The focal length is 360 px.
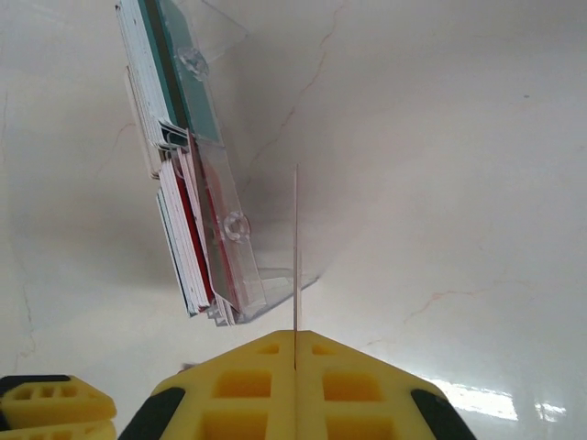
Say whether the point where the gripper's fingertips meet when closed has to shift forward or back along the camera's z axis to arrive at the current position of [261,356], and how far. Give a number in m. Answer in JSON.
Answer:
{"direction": "back", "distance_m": 0.018}

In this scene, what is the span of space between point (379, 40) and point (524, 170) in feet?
0.403

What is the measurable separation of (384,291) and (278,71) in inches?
7.12

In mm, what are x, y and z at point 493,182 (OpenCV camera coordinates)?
(122, -22, 216)

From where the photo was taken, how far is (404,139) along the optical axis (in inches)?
9.33

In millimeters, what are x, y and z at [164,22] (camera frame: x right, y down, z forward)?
(-70, -109, 196)

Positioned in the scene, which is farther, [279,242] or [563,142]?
[279,242]

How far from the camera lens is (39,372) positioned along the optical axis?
1.519ft

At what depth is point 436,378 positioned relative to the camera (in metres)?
0.241

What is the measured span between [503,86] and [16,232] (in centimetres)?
54.8

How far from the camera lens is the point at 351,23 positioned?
0.245m

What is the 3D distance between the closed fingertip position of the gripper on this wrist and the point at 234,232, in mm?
114

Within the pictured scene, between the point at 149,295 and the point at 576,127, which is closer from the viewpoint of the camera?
the point at 576,127

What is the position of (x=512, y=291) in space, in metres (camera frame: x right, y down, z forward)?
(0.133, 0.043, 0.216)

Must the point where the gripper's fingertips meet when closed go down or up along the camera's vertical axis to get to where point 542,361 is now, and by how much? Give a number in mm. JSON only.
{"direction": "down", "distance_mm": 51}

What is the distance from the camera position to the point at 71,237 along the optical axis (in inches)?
16.01

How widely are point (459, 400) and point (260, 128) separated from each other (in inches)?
9.40

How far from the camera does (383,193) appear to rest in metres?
0.246

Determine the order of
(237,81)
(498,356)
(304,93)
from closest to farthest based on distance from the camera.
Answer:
(498,356) < (304,93) < (237,81)

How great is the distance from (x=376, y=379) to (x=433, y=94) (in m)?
0.206

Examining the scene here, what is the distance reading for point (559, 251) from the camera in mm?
204

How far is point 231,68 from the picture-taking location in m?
0.292

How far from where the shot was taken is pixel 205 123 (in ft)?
0.670

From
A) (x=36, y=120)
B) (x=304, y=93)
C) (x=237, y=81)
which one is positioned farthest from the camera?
(x=36, y=120)

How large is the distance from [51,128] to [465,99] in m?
0.423

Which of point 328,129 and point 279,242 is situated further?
point 279,242

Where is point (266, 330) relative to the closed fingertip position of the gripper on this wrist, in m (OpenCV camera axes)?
(-0.022, 0.058, 0.205)
